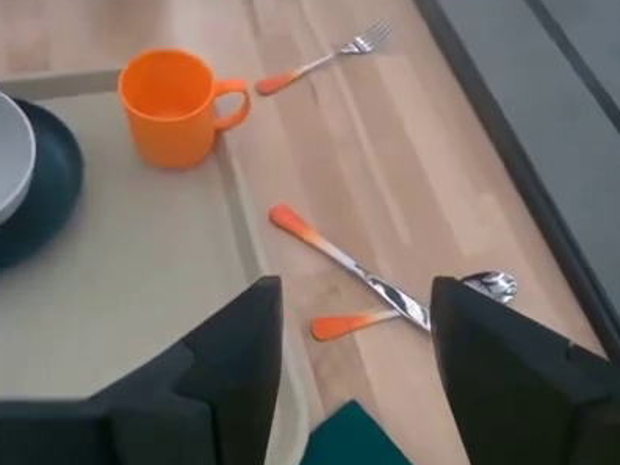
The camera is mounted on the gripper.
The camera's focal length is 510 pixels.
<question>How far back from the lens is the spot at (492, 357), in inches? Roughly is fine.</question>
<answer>3 inches</answer>
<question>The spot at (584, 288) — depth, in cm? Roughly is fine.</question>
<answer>52 centimetres</answer>
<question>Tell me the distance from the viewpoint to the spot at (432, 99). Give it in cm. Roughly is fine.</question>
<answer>63 centimetres</answer>
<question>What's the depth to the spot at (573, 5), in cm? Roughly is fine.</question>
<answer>222 centimetres</answer>
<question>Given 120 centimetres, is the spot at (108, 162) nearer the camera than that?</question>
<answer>yep</answer>
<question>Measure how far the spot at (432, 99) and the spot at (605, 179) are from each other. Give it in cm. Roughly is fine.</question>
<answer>148 centimetres</answer>
